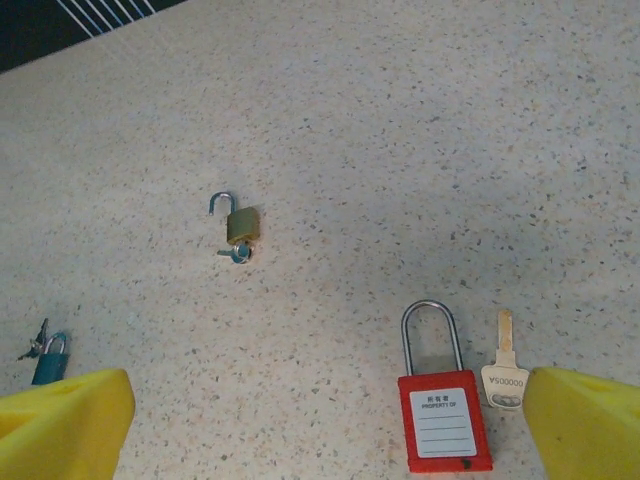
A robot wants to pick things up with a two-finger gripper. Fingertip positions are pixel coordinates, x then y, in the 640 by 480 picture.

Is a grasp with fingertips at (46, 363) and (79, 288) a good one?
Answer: No

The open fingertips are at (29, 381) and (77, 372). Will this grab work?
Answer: Yes

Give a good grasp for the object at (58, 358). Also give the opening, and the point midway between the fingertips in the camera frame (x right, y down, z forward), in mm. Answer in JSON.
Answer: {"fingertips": [[34, 397], [73, 319]], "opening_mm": 65, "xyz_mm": [-222, 94, 322]}

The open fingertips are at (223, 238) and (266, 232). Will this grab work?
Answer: Yes

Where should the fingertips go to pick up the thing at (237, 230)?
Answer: [[219, 243], [272, 230]]

